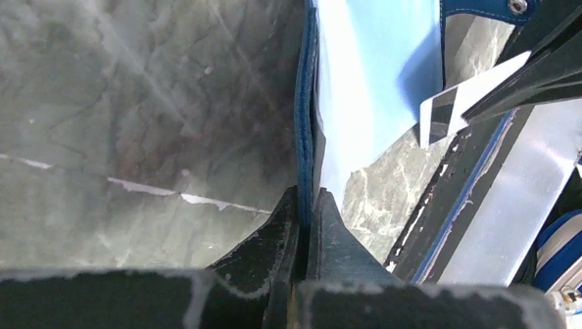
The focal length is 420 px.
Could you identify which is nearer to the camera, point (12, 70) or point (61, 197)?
point (12, 70)

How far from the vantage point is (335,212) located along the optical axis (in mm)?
116

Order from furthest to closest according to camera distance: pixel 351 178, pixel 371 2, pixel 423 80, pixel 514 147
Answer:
1. pixel 514 147
2. pixel 351 178
3. pixel 423 80
4. pixel 371 2

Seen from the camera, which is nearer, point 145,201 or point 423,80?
point 145,201

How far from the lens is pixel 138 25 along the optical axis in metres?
0.12

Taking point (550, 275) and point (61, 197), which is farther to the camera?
point (550, 275)

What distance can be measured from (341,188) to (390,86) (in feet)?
0.18

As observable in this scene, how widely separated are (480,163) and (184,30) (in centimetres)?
29.0

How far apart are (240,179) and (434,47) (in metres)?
0.11

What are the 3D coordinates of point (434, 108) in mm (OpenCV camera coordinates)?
(71, -28, 202)

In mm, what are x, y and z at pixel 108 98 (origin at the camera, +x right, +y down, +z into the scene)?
(-50, -18, 121)

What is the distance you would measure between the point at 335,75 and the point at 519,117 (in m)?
0.27

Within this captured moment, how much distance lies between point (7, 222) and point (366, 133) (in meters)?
0.14

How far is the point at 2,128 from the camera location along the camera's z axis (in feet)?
0.35

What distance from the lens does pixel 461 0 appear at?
0.20 meters

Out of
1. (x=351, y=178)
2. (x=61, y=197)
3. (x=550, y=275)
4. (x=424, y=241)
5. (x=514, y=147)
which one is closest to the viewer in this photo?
(x=61, y=197)

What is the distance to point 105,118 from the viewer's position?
0.12 meters

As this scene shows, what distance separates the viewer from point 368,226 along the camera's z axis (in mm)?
262

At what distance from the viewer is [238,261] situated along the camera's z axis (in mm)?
85

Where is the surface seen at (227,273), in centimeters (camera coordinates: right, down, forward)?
(-1.1, 1.9, 7.8)

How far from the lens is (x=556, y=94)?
20.9cm

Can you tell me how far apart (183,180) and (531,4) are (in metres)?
0.18

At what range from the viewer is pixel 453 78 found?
0.825ft
